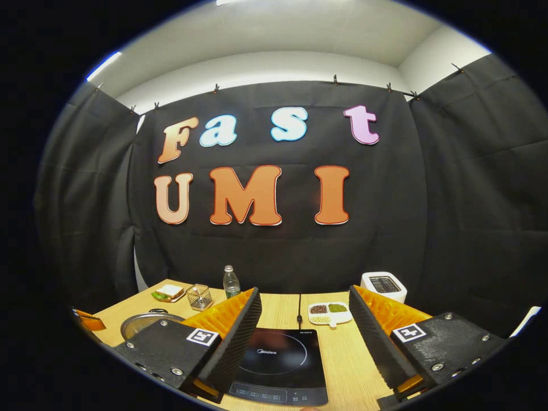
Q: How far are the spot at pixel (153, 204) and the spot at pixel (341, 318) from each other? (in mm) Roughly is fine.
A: roughly 1128 mm
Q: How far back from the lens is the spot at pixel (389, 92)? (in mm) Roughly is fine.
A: roughly 813 mm
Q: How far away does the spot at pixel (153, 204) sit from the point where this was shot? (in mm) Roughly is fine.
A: roughly 917 mm
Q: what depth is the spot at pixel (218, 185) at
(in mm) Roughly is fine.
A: roughly 895 mm
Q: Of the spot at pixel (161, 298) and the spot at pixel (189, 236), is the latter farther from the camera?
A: yes
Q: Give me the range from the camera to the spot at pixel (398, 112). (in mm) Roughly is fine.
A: roughly 791 mm
